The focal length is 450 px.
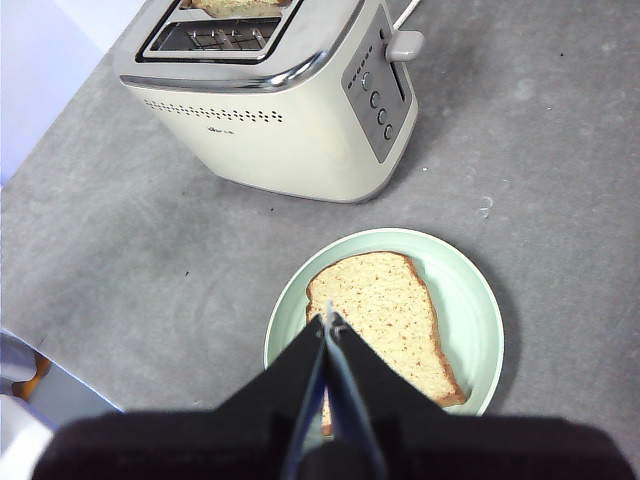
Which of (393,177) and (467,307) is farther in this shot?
(393,177)

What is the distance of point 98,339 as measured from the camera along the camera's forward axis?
0.529m

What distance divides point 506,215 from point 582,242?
0.209 feet

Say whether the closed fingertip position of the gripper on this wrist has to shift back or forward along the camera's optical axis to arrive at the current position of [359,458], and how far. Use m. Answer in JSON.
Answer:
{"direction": "back", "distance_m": 0.060}

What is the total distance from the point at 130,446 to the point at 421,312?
333mm

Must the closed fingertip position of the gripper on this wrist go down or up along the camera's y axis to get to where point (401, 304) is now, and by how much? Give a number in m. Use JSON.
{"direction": "down", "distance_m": 0.030}

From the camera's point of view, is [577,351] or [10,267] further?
[10,267]

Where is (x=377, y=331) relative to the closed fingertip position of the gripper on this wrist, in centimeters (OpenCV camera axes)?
(4.1, 5.1, 24.0)

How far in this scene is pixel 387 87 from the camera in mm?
398

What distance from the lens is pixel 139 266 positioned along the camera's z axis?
0.562 metres

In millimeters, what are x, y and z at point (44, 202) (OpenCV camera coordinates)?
(-449, -57, 717)

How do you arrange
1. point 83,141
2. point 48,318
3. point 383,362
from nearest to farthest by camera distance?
point 383,362 < point 48,318 < point 83,141

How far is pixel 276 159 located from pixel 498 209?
0.209 meters

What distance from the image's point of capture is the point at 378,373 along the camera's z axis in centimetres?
9.4

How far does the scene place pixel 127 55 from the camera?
429 mm

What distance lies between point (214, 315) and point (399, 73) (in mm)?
304

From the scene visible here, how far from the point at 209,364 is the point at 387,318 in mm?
193

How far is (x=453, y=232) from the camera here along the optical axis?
415 millimetres

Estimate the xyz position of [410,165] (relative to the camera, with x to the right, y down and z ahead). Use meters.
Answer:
(0.086, -0.076, 0.471)

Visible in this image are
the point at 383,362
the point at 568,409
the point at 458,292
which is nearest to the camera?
the point at 383,362

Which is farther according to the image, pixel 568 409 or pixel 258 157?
pixel 258 157

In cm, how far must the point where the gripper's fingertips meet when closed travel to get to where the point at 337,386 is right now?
2.9

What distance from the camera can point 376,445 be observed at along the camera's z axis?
7.1 cm

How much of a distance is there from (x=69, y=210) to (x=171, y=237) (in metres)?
0.229

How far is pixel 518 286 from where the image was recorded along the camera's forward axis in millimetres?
370

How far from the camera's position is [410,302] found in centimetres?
37.6

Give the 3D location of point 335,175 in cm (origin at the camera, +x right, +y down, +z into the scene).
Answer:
(0.7, -5.8, 41.4)
